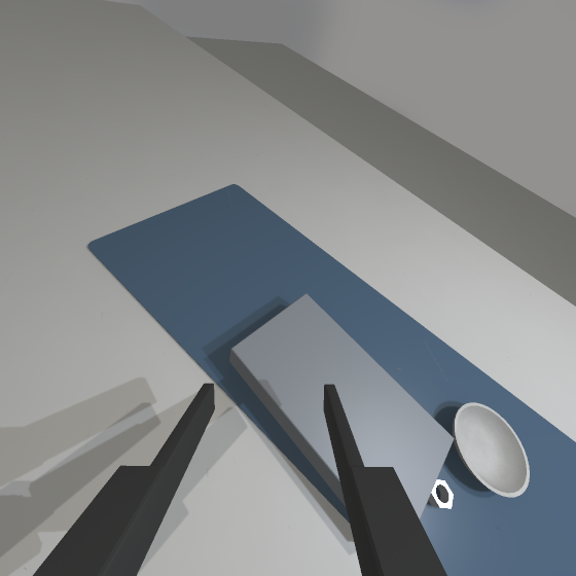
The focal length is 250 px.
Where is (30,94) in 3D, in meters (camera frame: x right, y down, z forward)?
(-0.450, -0.339, 0.431)

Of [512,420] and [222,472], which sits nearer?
[222,472]

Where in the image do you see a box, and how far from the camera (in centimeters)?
[364,389], 22.7 centimeters

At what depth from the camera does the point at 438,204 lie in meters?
2.46

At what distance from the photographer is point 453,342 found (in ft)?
1.10

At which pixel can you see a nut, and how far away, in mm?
[444,494], 222 mm

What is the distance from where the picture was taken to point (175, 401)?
22.1cm

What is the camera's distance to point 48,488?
17.4cm

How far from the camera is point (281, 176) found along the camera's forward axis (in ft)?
1.53

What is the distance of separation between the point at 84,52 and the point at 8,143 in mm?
405

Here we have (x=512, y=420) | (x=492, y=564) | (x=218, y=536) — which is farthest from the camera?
(x=512, y=420)

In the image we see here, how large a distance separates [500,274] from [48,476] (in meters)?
0.65

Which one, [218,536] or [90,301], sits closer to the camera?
[218,536]

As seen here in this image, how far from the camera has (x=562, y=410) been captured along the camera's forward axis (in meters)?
0.31

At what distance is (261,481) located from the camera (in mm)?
203

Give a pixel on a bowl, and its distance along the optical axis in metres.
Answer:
(491,450), 0.256 metres

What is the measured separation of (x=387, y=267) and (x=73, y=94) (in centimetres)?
65.4

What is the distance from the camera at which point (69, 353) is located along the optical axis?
0.733ft

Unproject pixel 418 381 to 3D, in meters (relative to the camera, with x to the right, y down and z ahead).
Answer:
(0.151, 0.108, 0.286)

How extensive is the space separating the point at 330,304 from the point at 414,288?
151 mm
